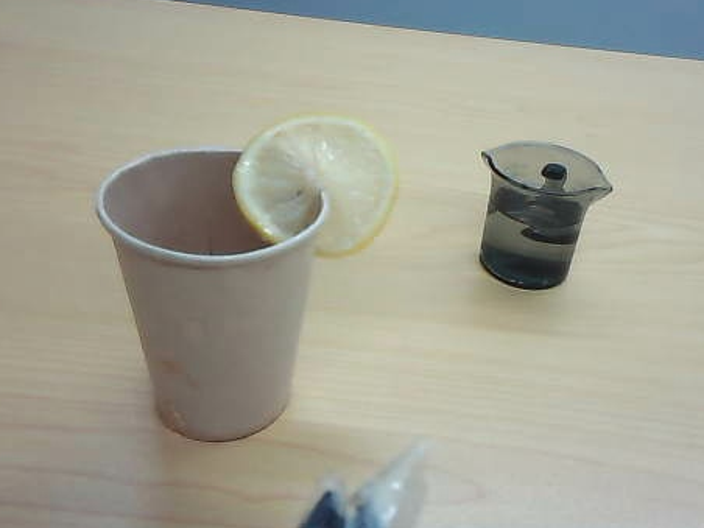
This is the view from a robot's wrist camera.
1. How far does the spot at pixel (x=545, y=415) lie from the point of view of this shot? Answer in cm.
about 29.7 cm
2. Guess how far the spot at pixel (x=105, y=235) is from the lens. Answer in cm.
about 38.8 cm
3. From the camera, how far is the spot at pixel (x=58, y=270)? Answer in cm.
about 36.1 cm
